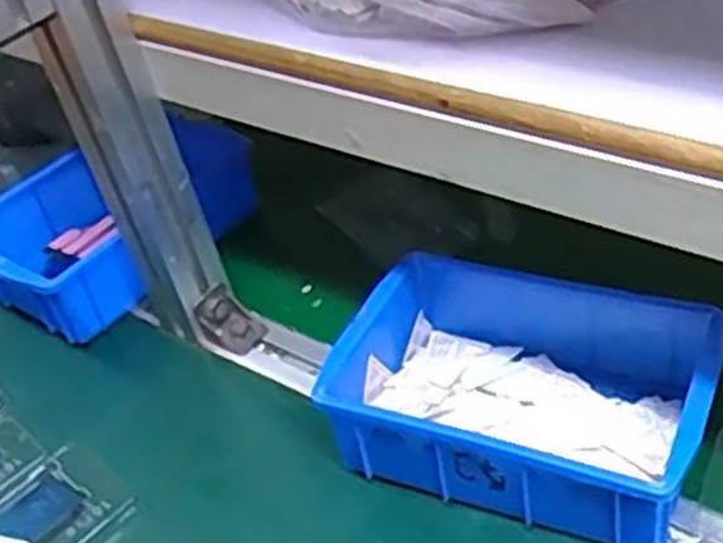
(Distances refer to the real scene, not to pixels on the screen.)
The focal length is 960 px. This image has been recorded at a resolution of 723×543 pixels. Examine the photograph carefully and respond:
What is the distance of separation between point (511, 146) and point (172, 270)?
11.27 inches

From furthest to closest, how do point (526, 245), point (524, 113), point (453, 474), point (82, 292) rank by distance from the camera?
point (526, 245) → point (82, 292) → point (453, 474) → point (524, 113)

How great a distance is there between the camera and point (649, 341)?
559 mm

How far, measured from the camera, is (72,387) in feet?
2.174

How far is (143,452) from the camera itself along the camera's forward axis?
63.3 centimetres

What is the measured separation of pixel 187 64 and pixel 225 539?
27.2cm

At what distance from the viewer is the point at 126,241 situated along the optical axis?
25.65 inches

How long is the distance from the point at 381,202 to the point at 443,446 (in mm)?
285

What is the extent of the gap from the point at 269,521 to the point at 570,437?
0.175 meters

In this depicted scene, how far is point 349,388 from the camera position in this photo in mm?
550

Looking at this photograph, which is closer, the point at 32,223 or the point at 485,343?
the point at 485,343

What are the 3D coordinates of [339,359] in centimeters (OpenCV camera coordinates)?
(-1.2, 4.9, 54.6)

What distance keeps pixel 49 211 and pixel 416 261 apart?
0.320 m

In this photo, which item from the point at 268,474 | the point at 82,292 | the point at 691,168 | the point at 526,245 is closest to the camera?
the point at 691,168

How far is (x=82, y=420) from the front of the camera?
0.637m

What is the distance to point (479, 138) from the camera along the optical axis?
0.440m

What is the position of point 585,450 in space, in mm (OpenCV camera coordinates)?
(121, 95, 515)

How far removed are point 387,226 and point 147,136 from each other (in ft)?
0.749

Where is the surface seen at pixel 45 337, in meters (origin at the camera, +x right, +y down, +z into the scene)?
(-0.228, 0.047, 0.716)

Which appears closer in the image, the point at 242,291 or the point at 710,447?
the point at 710,447

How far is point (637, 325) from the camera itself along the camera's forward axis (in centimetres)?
56.7

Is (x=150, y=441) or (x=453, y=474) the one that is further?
(x=150, y=441)

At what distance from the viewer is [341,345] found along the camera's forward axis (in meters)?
0.550
